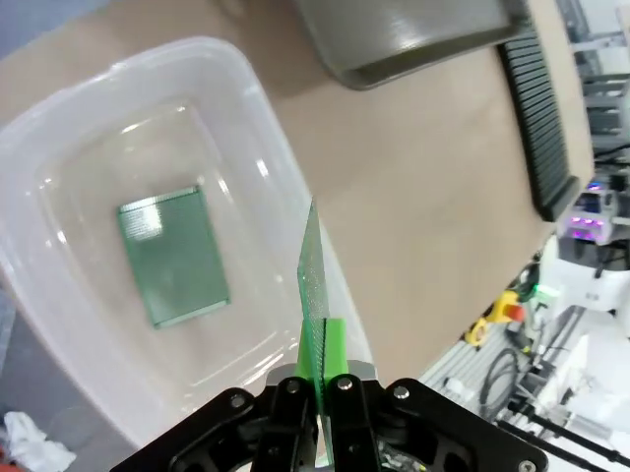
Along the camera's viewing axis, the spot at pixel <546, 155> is 23.1 inches out.
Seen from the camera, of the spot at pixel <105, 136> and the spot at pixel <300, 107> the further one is the spot at pixel <300, 107>.
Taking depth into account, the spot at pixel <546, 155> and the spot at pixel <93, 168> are 28.8 inches apart.
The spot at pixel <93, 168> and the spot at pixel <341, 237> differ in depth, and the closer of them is the spot at pixel <93, 168>.
